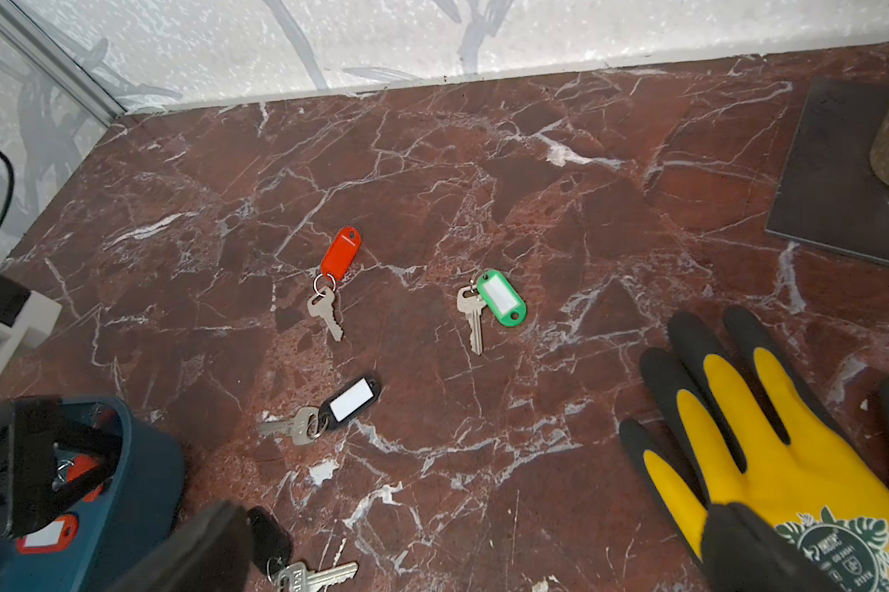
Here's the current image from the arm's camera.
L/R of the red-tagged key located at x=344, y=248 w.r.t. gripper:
left
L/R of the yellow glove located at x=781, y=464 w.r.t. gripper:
right
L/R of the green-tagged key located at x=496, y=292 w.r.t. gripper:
right
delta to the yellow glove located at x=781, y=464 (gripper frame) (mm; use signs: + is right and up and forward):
(148, -103, 102)
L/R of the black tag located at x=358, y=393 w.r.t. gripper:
left
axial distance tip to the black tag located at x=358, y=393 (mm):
202
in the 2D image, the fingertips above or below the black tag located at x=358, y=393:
below
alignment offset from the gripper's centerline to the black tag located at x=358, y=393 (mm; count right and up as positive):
(-85, -154)
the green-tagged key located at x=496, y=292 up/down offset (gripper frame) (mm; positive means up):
-100
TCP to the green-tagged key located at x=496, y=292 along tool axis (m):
0.244
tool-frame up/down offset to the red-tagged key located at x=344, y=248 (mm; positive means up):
-99
